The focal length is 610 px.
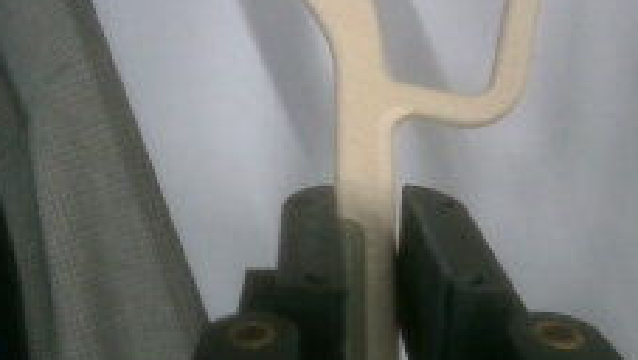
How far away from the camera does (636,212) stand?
14.5 centimetres

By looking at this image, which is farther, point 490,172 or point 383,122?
point 490,172

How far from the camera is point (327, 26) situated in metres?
0.099

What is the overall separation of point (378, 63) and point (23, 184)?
0.173 meters

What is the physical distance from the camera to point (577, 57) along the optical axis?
0.152 metres

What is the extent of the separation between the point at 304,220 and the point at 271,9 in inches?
3.36

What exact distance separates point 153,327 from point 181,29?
10.1 cm

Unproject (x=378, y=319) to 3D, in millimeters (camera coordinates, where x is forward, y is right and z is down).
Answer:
(90, 9, 21)

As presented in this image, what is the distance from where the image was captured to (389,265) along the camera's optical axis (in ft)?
0.305

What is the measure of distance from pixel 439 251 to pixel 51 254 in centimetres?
16.8

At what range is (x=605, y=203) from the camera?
0.146 meters

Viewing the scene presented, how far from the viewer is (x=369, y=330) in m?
0.089

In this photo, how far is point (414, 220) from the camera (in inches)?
3.46

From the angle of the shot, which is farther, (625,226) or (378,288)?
(625,226)

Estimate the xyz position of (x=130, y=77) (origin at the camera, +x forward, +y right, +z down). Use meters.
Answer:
(0.156, -0.048, -0.026)

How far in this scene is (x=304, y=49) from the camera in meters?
0.155

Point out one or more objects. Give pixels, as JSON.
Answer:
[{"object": "cream hanger", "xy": [363, 97]}]
